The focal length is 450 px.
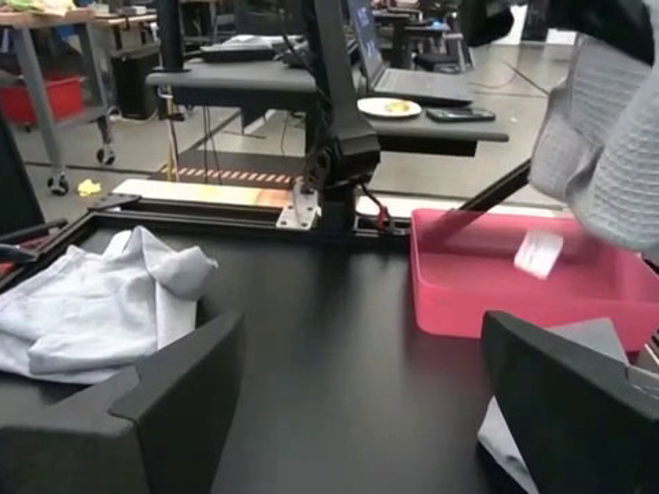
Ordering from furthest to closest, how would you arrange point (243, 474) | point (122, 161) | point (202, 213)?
point (122, 161) → point (202, 213) → point (243, 474)

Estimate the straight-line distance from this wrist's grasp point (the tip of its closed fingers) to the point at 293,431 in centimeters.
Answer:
29.2

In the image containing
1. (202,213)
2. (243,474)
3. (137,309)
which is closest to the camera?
(243,474)

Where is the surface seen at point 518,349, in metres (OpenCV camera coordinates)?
(0.038, 0.021, 0.089)

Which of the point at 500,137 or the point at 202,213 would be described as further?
the point at 500,137

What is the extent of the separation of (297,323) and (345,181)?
0.21 metres

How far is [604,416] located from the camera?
0.220 ft

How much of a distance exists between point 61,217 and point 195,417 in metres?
2.86

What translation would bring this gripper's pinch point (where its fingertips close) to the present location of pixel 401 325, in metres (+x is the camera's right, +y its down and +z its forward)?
(0.070, 0.067, 0.380)

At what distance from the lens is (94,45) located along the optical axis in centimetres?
300.7

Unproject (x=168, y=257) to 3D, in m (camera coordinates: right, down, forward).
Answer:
(-0.183, 0.012, 0.502)

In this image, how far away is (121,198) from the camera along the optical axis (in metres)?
0.71

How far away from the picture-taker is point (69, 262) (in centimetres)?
55.1

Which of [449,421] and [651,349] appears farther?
[651,349]

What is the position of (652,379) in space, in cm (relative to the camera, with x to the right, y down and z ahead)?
(5.1, 2.1, 7.0)

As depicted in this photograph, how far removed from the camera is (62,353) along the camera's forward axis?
391 mm

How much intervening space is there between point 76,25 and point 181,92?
2572 mm

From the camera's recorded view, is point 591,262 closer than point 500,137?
Yes

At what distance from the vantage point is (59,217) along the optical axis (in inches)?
98.54

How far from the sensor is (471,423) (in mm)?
380

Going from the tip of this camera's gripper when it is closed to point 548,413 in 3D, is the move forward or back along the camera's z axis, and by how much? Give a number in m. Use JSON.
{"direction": "back", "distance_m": 0.029}

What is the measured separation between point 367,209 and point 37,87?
2688mm

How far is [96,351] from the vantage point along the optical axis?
397 mm

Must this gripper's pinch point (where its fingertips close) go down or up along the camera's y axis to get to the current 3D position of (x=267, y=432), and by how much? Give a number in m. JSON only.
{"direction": "down", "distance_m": 0.134}

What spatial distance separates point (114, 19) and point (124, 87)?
683mm

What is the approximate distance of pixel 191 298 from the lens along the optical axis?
49.9 cm

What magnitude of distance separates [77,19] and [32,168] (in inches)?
41.83
